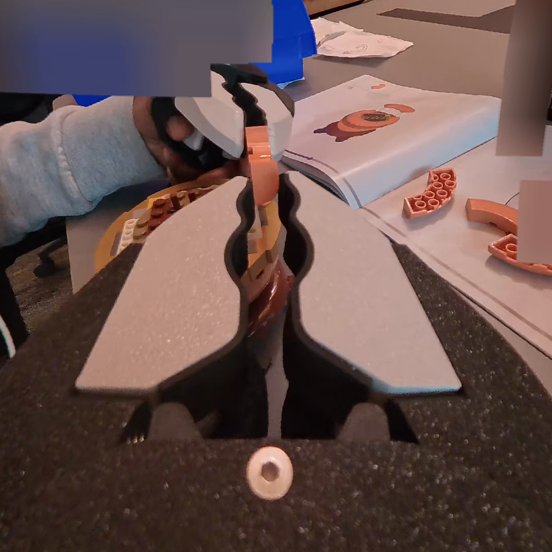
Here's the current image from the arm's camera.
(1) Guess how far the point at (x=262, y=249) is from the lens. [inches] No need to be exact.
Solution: It's 6 inches away.
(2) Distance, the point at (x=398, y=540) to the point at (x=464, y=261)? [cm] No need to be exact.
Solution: Just about 19 centimeters.
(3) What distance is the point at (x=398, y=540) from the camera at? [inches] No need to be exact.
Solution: Roughly 2 inches.
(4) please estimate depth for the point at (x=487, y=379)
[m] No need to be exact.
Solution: It's 0.07 meters away.
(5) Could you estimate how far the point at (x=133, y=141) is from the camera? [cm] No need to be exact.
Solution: 27 centimeters, roughly.
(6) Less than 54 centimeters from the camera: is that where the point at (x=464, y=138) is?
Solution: Yep.
